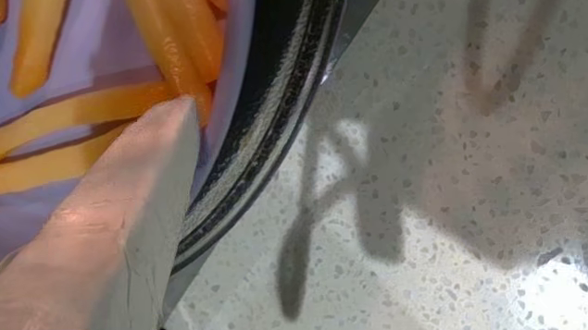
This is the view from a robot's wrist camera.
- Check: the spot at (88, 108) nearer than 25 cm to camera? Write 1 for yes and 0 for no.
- 1
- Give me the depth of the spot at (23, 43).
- Somewhere near 18.7 cm.
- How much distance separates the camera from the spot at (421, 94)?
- The depth is 19.7 cm.
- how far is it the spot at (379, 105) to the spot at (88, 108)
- About 9.3 cm apart.
